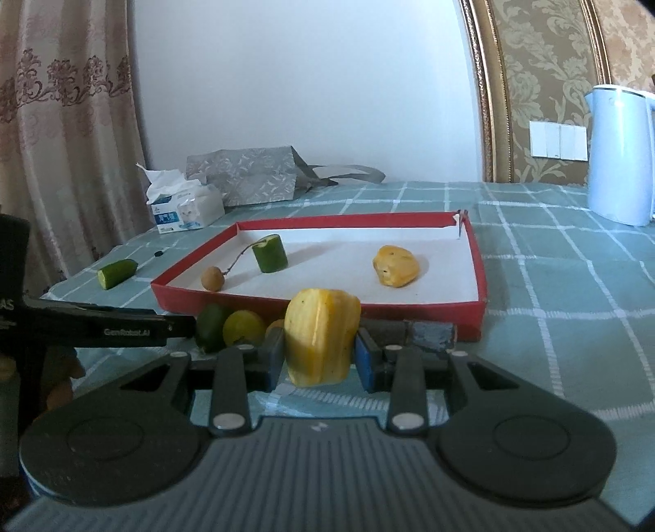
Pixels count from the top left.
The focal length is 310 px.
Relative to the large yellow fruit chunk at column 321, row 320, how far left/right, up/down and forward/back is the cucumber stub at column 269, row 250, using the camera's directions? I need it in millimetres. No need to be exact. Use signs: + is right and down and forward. -55, -35, 212
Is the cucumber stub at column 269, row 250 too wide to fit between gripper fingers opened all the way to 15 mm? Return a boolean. true
